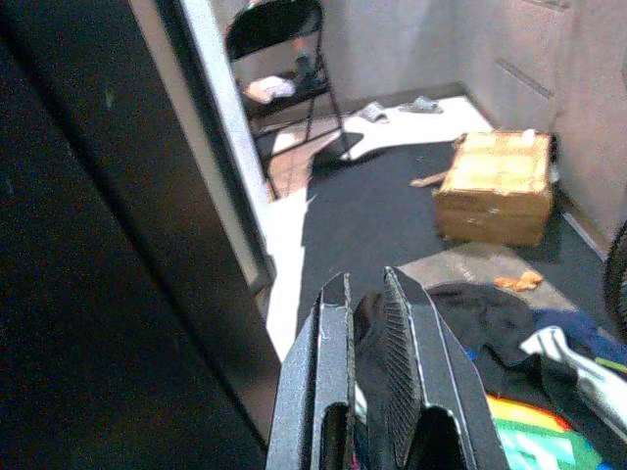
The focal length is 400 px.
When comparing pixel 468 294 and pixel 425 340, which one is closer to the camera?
pixel 425 340

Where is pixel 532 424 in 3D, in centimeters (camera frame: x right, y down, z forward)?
(16.0, 13.9, 29.7)

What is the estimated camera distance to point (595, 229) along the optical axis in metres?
1.11

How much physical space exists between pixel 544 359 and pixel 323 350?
0.30 m

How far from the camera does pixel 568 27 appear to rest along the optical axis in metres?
1.09

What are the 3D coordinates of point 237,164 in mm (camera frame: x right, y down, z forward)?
(-212, -191, 1051)

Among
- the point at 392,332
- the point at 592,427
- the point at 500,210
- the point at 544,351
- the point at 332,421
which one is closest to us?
the point at 332,421

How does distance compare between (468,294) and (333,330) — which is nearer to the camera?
(333,330)

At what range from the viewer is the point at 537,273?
109.9 cm

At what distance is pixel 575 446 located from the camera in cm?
28.5

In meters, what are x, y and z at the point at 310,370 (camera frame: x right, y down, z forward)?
(-0.001, 0.025, 0.075)

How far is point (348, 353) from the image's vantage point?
7.8cm

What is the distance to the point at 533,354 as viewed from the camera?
316 millimetres

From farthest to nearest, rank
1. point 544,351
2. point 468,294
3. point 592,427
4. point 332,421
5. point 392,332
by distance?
point 468,294 > point 544,351 > point 592,427 > point 392,332 > point 332,421

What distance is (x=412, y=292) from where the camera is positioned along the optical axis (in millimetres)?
90

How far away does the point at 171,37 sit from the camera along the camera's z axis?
0.85 metres

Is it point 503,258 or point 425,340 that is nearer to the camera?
point 425,340

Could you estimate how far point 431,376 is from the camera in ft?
0.23

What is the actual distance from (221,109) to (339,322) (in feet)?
3.31

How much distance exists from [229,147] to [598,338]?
33.87 inches

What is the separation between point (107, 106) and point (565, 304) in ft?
3.67

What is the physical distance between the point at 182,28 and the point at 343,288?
0.93 m

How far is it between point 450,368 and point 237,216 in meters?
1.05
